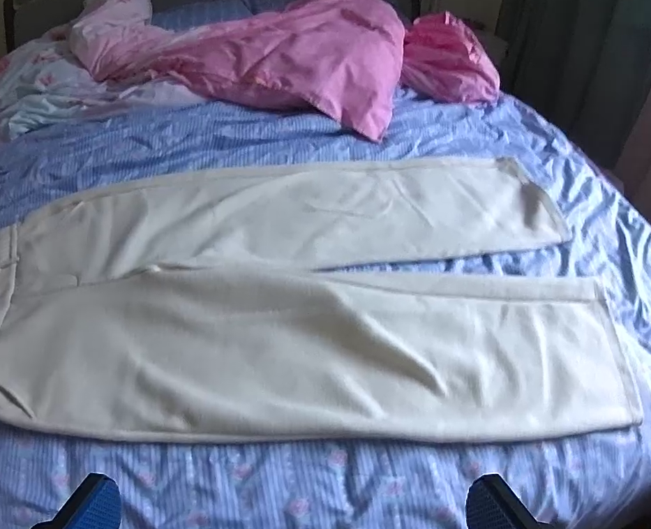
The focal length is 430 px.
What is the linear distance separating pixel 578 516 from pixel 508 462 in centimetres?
16.8

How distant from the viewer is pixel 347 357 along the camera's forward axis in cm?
47.6

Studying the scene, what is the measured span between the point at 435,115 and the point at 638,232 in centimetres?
49.9

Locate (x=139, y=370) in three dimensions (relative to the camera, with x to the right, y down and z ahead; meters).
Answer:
(-0.209, 0.114, 0.437)

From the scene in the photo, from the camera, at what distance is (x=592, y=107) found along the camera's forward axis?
1.639 meters

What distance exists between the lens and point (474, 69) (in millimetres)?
919

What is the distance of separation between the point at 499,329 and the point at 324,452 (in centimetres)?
28.3

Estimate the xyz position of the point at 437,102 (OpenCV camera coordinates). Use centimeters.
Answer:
(27.2, -40.2, 97.0)

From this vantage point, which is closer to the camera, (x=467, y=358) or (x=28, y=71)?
(x=467, y=358)

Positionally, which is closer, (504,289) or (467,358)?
(467,358)

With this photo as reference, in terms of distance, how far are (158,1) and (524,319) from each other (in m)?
1.834

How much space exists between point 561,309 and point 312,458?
1.376ft

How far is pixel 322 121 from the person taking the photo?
79.3 cm

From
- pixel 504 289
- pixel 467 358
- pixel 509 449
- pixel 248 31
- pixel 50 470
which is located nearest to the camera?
pixel 50 470

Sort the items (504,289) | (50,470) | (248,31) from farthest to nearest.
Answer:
(248,31) > (504,289) > (50,470)

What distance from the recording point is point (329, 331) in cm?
48.7

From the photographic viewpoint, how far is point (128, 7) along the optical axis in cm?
103.2

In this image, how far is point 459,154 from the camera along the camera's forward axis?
0.812 m

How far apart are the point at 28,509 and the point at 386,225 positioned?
23.74 inches

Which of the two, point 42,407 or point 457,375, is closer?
point 42,407

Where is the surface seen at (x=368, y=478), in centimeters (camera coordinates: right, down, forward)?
(4.8, 21.9, 40.2)

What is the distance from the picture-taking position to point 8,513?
31.0 centimetres

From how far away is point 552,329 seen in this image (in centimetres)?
54.1
